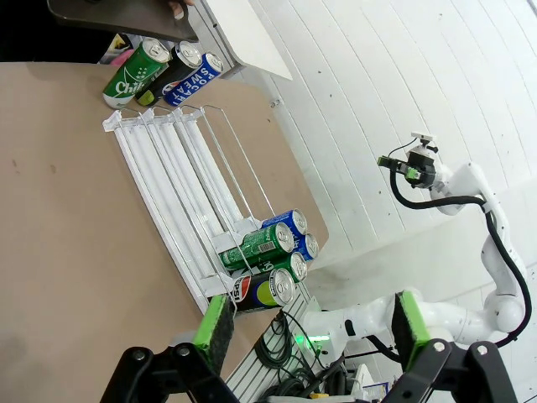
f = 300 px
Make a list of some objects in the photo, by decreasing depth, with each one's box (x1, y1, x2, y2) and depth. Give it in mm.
blue soda can: [293, 233, 319, 261]; 548 mm
blue soda can: [261, 209, 307, 244]; 538 mm
white can rack: [103, 105, 274, 312]; 528 mm
blue soda can: [164, 53, 223, 107]; 520 mm
green soda can: [258, 252, 307, 283]; 483 mm
green soda can: [219, 222, 295, 270]; 470 mm
black soda can: [135, 41, 202, 107]; 448 mm
green soda can: [103, 38, 170, 109]; 382 mm

